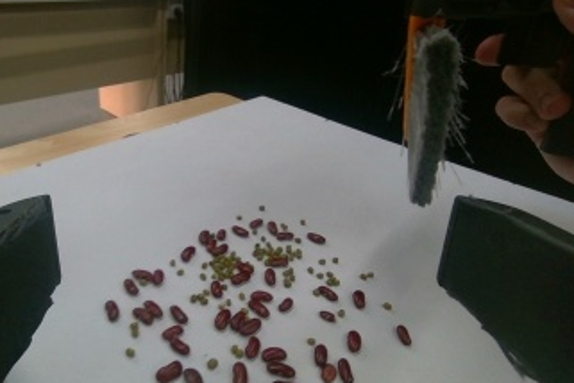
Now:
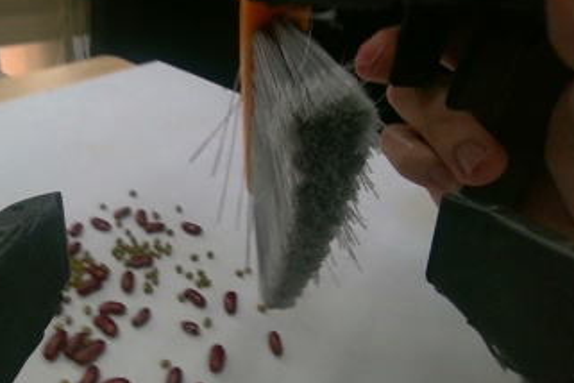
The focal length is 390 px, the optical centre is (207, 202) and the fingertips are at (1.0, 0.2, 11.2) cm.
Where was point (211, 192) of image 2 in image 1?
[330, 208]
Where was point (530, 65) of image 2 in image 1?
out of view
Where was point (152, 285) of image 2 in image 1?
[290, 281]
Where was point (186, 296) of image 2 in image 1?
[320, 291]
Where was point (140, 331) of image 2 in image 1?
[286, 316]
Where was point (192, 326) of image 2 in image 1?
[328, 315]
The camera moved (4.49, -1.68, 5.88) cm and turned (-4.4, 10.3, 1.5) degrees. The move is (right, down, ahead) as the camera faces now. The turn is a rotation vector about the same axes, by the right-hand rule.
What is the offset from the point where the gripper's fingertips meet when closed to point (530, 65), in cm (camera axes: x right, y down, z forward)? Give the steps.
Match in image 1: out of view, so can't triangulate
Estimated depth ≈ 12.0 cm
Right of the camera ≈ 10.1 cm
Down from the camera ≈ -4.3 cm
From the fingertips = (right, down, depth) - fingertips = (10.1, -4.3, 12.0) - (1.0, 0.2, 11.2) = (9.1, -4.5, 0.8) cm
If I closed now, would that point be between the fingertips? no
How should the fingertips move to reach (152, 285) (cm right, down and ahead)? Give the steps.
Match in image 1: (290, 281)
Lens distortion: small
With the camera's turn undone = (290, 281) rotated by (4.4, -10.3, -1.5) degrees = (220, 248)
Disparity in x = 220 - 152 = 68 px
Pixels from centre = 220 - 207 = 13 px
Depth = (focal length * move right - pixels from centre * move ahead) / disparity = (390 * 4.49 - 13 * 5.88) / 68 = (1751.1 - 76.44) / 68 = 1674.66 / 68 = 24.6 cm
Right of the camera = (x - centre x) * depth / focal length = (152 - 207) * 24.6 / 390 = -3.5 cm
Down from the camera = (y - centre y) * depth / focal length = (285 - 202) * 24.6 / 390 = 5.2 cm
From the fingertips = (right, down, depth) - fingertips = (-3.5, 5.2, 24.6) - (1.0, 0.2, 11.2) = (-4.5, 5.0, 13.4) cm
If I closed now, would that point be between the fingertips? no
